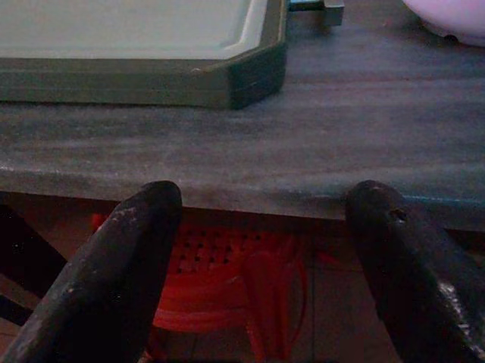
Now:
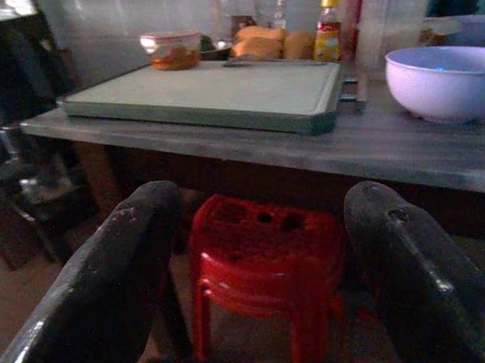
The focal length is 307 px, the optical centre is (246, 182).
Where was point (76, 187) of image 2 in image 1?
out of view
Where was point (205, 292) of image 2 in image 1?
hidden
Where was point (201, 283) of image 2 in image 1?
hidden
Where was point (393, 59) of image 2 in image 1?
out of view
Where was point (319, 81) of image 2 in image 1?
out of view
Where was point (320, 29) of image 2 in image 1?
out of view
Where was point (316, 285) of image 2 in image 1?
[271, 285]
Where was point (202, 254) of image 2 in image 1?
hidden
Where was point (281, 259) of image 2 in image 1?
[219, 261]
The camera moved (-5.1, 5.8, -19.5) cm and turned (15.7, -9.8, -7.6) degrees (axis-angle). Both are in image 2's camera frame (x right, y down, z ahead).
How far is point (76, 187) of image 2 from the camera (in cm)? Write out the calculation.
In image 1: out of view, so can't triangulate
Depth ≈ 77.8 cm
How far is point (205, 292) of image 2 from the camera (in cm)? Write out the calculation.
In image 1: hidden, so can't triangulate
Depth ≈ 60.8 cm
